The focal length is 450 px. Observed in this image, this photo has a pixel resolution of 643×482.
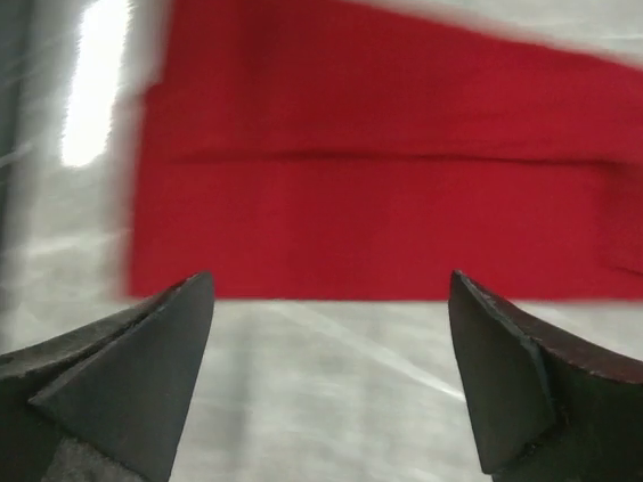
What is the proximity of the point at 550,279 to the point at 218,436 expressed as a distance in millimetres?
292

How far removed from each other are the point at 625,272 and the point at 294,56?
13.85 inches

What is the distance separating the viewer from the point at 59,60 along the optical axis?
27.3 centimetres

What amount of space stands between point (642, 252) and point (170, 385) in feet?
1.459

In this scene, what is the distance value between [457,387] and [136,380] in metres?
0.307

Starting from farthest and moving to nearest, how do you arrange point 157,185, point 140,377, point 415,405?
point 415,405 > point 157,185 > point 140,377

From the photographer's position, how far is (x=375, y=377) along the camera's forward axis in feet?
1.098

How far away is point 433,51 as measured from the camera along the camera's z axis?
34.1 centimetres

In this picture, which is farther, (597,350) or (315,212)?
(315,212)

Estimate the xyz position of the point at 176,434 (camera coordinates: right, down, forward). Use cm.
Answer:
(-3.9, 5.3, 12.4)

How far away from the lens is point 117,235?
28.4 centimetres

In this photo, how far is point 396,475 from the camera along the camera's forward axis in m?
0.341

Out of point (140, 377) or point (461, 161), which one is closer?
point (140, 377)

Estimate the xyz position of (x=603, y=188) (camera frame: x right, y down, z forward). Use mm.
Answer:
(256, -48, 391)

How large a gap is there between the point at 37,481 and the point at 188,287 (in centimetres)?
6.5

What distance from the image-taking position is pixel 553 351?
3.20 inches

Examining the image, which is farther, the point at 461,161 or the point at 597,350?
the point at 461,161

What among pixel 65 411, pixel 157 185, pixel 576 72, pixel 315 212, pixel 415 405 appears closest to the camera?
pixel 65 411

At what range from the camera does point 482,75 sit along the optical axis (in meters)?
0.351

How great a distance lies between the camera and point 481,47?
0.352 m

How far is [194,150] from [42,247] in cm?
10.6

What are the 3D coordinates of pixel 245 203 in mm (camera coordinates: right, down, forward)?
(-51, -26, 305)

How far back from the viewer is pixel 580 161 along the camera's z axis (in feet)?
1.255
